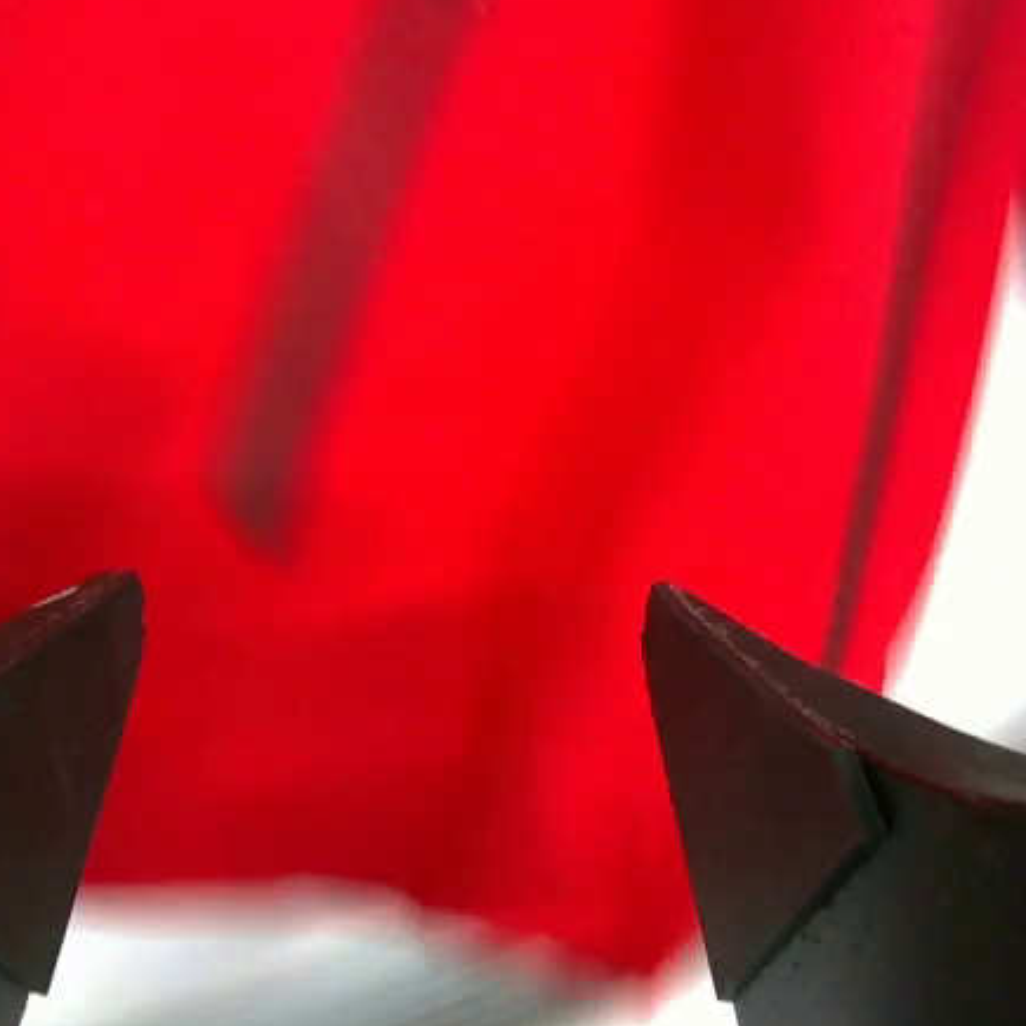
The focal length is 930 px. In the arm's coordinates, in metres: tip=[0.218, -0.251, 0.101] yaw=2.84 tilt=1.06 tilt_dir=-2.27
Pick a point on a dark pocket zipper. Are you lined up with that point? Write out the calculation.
Dark pocket zipper: at (331, 279)
Spot straight below the gripper: (195, 582)
Error right in the picture ~ 0.034 m
Error up in the picture ~ 0.077 m
Picture right, in the arm's axes = (cos(yaw), sin(yaw)) = (cos(2.84), sin(2.84)) = (-0.955, 0.297)
Picture up, in the arm's axes = (-sin(yaw), cos(yaw)) = (-0.297, -0.955)
Move = error right * picture right + error up * picture up = 0.034 * (-0.955, 0.297) + 0.077 * (-0.297, -0.955) = (-0.055, -0.063) m
Goal = tip + move = (0.218, -0.251) + (-0.055, -0.063) = (0.163, -0.314) m
Length of the move = sqrt((-0.055)**2 + (-0.063)**2) = 0.084 m
Lined up (within 0.02 m)? 0.084 >= 0.02, so no
